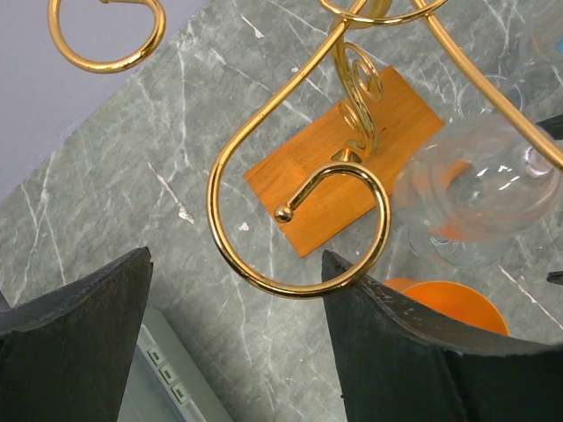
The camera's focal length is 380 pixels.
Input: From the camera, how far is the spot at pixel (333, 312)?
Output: Roughly 12.8 cm.
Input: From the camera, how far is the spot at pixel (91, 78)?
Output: Roughly 47.5 cm.
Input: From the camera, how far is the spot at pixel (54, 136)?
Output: Roughly 50.2 cm.
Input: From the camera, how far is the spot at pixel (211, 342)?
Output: Roughly 44.9 cm.
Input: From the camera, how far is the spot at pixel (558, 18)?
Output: Roughly 44.2 cm.
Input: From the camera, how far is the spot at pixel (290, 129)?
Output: Roughly 47.1 cm.
